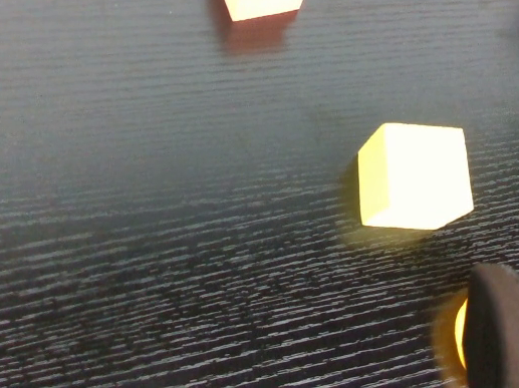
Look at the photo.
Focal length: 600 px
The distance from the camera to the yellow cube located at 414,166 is 254mm.
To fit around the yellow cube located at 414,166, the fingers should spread 50mm.
